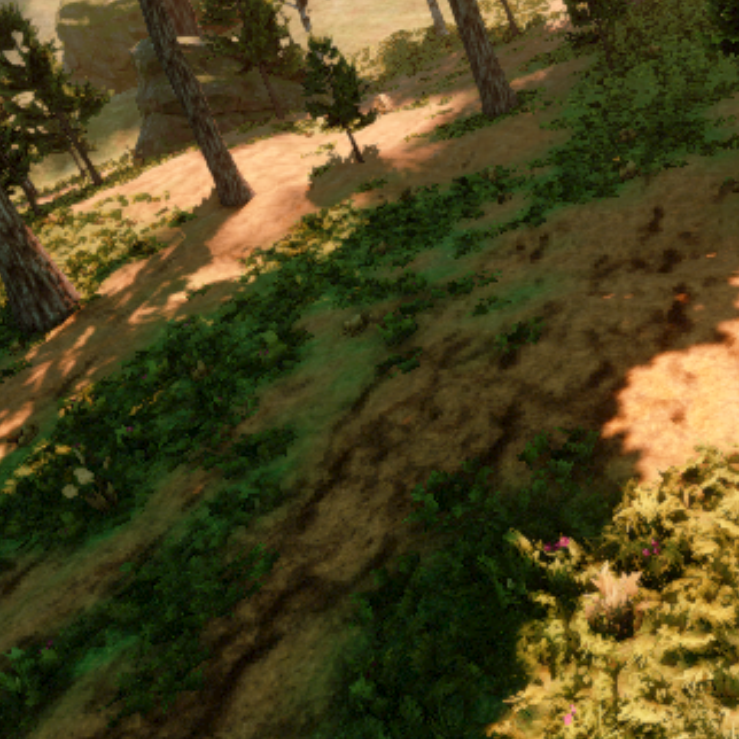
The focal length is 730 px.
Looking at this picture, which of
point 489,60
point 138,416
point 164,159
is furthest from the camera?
point 164,159

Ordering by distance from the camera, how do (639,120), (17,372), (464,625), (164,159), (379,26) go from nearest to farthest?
(464,625) < (17,372) < (639,120) < (164,159) < (379,26)

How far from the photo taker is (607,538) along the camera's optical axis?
18.7 feet

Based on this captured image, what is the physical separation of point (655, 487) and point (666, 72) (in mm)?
17203

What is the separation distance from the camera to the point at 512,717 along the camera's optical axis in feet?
16.3

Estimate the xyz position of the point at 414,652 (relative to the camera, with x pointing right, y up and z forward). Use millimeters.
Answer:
(379, -2073, 5747)

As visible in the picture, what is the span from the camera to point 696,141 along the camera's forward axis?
14.9 meters

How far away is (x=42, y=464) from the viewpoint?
1235cm

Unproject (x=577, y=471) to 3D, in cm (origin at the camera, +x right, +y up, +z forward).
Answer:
(193, -92, 668)

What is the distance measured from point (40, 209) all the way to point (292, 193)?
9.99 m

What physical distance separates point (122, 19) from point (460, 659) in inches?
1645

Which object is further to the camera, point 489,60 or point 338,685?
point 489,60

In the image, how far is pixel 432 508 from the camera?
279 inches

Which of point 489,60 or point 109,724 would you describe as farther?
point 489,60

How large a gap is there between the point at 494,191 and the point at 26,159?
13.7m

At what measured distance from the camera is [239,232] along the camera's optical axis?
18.2 meters

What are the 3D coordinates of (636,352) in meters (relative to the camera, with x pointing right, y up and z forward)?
(3.03, 0.20, 7.95)

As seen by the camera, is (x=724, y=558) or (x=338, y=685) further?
(x=338, y=685)

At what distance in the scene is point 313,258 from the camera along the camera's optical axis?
15950 millimetres

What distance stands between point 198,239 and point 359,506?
1185cm

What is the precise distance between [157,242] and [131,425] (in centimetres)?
765

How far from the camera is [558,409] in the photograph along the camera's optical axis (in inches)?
302

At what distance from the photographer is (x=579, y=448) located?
6760mm
